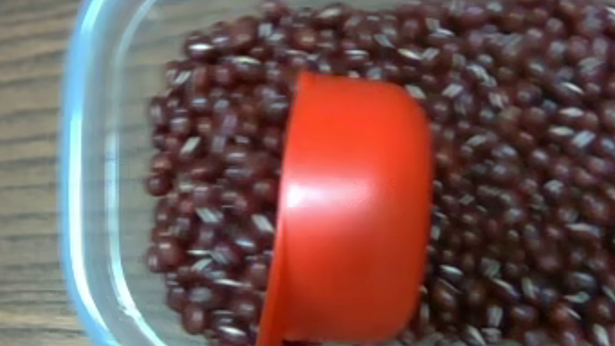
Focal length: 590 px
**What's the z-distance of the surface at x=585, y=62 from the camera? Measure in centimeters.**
15.1 cm

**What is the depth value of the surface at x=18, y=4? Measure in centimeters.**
21.4 cm

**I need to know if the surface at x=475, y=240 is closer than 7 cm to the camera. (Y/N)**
N

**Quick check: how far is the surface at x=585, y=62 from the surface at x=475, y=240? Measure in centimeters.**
5.2 cm

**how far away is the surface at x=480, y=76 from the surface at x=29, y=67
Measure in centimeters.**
15.6 cm

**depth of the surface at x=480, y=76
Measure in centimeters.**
15.2 cm

